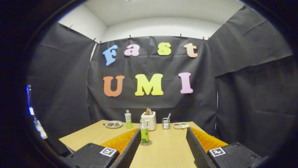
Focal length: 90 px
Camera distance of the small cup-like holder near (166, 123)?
About 801 mm from the camera.
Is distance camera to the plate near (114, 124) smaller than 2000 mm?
yes
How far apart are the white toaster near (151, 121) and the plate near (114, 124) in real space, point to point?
About 432 mm apart.
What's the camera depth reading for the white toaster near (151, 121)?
761 mm or so.
